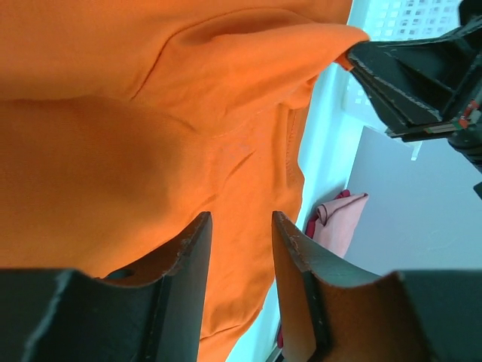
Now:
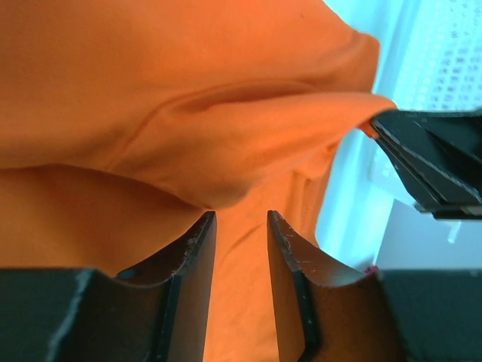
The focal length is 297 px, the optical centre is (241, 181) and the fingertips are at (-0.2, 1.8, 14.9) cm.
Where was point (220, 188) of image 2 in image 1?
[220, 117]
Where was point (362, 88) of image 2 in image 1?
[339, 20]
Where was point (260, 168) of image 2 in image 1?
[255, 100]
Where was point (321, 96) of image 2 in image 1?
[307, 27]
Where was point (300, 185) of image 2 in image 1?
[285, 115]
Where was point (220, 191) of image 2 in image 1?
[220, 120]
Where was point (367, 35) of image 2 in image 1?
out of view
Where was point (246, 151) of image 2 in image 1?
[245, 83]
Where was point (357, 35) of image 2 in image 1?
out of view
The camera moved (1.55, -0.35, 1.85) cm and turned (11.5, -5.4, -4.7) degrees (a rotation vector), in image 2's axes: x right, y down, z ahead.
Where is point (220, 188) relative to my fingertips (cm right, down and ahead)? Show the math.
Same point in image 1: (220, 117)
Lens distortion: small
Without the rotation = (220, 117) rotated by (-11.5, 5.4, 4.7) degrees = (251, 177)
Disparity in x = 251 − 220 = 31 px
Pixels from centre = 251 − 241 = 10 px
Depth = (focal length × move right − pixels from centre × move ahead) ÷ disparity = (297 × 1.55 − 10 × 1.85) ÷ 31 = (460.35 − 18.5) ÷ 31 = 441.85 ÷ 31 = 14.3 cm
Right of the camera = (x − centre x) × depth ÷ focal length = (220 − 241) × 14.3 ÷ 297 = -1.0 cm
Down from the camera = (y − centre y) × depth ÷ focal length = (188 − 181) × 14.3 ÷ 297 = 0.3 cm
Offset = (right, down, depth) − fingertips = (-1.0, 0.3, 14.3) − (-0.2, 1.8, 14.9) = (-0.8, -1.5, -0.6) cm
Between the fingers? maybe
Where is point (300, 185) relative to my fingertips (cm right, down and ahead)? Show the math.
Same point in image 1: (285, 115)
Lens distortion: small, but there's too little parallax to triangulate reliably
Estimated depth ≈ 21.9 cm
Right of the camera = (x − centre x) × depth ÷ focal length = (300 − 241) × 21.9 ÷ 297 = 4.4 cm
Down from the camera = (y − centre y) × depth ÷ focal length = (185 − 181) × 21.9 ÷ 297 = 0.3 cm
Offset = (right, down, depth) − fingertips = (4.4, 0.3, 21.9) − (-0.2, 1.8, 14.9) = (4.6, -1.5, 7.0) cm
Between the fingers? no
